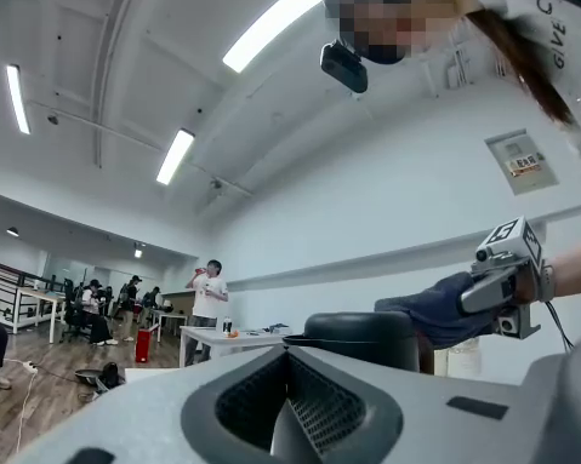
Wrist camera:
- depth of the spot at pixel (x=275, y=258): 94.0 inches.
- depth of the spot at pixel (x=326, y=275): 75.4 inches.
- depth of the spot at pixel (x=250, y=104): 86.3 inches.
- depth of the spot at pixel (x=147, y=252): 213.5 inches.
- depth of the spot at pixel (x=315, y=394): 2.5 inches.
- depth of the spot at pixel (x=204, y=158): 114.8 inches.
